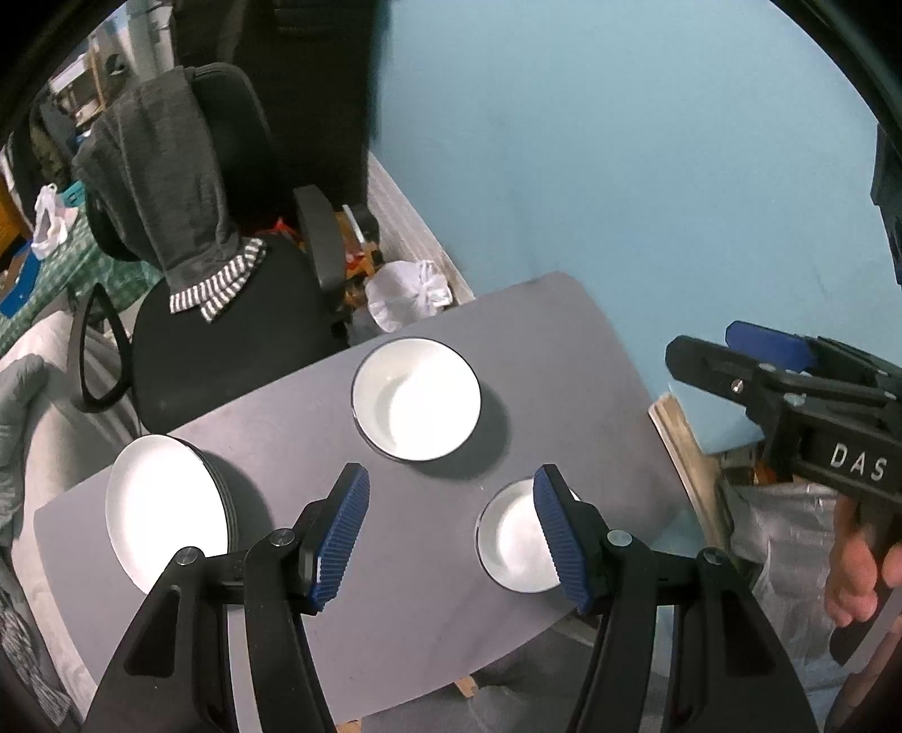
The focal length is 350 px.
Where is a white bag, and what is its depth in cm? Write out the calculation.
Position in the image: (406, 293)
Opposite edges: (367, 306), (444, 276)
Size in the image = sqrt((444 - 367)^2 + (306 - 276)^2) = 83 px
Real size ≈ 19.7 cm
Distance from the camera = focal length * real size / size in the image = 350 * 19.7 / 83 = 83.1 cm
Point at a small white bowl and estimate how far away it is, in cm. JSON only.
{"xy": [513, 541], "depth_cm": 31.8}
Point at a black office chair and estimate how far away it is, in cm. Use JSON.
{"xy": [225, 316], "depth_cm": 57.5}
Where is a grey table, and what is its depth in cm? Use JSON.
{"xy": [428, 620], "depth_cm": 28.4}
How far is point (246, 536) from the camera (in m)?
0.279
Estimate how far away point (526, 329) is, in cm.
41.3
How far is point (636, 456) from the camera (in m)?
0.381
